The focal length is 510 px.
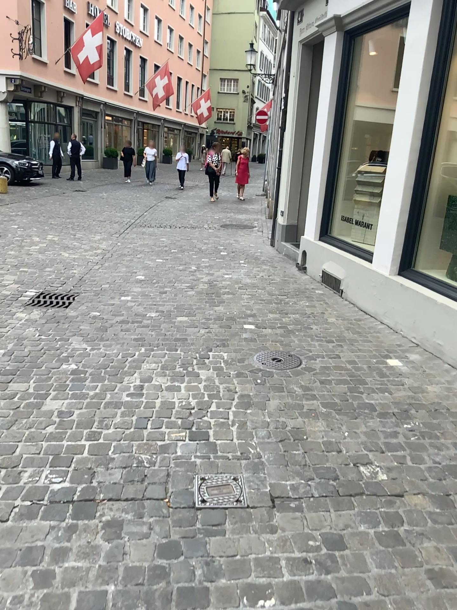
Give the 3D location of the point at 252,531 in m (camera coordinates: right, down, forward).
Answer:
(0.09, 0.86, 1.87)

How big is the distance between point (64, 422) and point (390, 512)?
1598mm

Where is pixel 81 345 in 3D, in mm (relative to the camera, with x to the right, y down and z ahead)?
(-1047, 337, 3609)

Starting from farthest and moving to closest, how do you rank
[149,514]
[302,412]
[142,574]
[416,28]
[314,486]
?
[416,28]
[302,412]
[314,486]
[149,514]
[142,574]

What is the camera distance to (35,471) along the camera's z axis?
217cm

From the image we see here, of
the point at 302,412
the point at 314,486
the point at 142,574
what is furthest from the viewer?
the point at 302,412

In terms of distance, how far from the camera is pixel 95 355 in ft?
11.3

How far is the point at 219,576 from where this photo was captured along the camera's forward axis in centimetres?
166

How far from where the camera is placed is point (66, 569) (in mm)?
1672

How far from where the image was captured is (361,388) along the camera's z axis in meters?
3.11

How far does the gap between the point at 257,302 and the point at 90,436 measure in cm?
264

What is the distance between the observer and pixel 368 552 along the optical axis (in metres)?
1.78

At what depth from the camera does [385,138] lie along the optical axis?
4.35m

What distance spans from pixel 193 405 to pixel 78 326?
1582 millimetres

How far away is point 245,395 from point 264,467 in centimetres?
71

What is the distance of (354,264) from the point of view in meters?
4.79

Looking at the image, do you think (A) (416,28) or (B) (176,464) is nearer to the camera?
(B) (176,464)

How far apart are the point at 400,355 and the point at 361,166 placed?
6.57 feet

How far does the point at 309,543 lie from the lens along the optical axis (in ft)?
5.97

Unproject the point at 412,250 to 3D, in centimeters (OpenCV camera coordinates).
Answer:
(158, -41, 433)

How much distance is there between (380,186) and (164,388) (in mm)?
2687

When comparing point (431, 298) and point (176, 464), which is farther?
point (431, 298)

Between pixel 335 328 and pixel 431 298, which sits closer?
pixel 431 298
